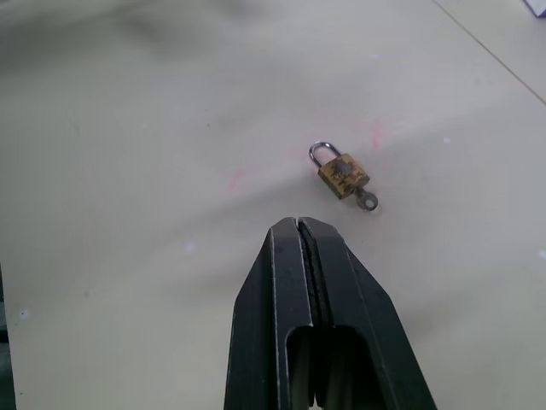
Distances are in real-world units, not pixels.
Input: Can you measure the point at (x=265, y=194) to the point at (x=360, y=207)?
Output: 5.9 centimetres.
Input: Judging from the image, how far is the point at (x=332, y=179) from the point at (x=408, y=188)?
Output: 5.3 centimetres.
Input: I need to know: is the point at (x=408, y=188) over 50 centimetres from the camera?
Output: No.
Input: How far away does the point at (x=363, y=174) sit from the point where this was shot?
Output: 20.6 centimetres.
